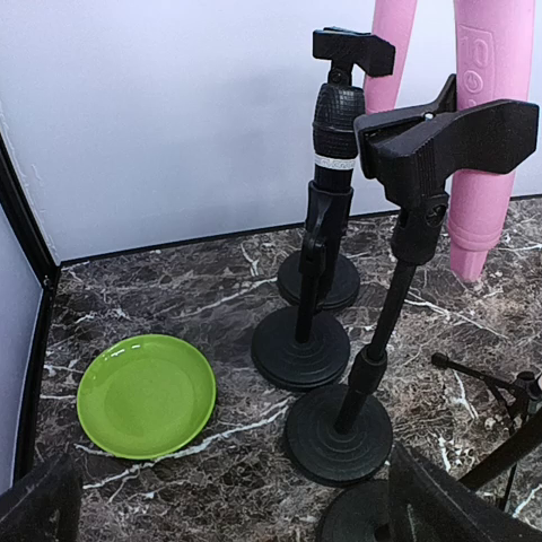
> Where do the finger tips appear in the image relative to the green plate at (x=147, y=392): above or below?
below
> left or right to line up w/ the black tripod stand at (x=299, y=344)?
right
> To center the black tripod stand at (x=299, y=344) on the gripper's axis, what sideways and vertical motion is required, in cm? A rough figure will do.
right: 8, then down: 15
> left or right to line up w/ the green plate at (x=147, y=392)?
left
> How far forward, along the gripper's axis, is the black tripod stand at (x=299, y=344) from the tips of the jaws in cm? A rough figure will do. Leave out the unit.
28
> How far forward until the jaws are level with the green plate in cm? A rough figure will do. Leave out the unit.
25
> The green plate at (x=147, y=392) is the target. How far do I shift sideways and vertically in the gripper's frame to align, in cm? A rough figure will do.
left: 9, then down: 19
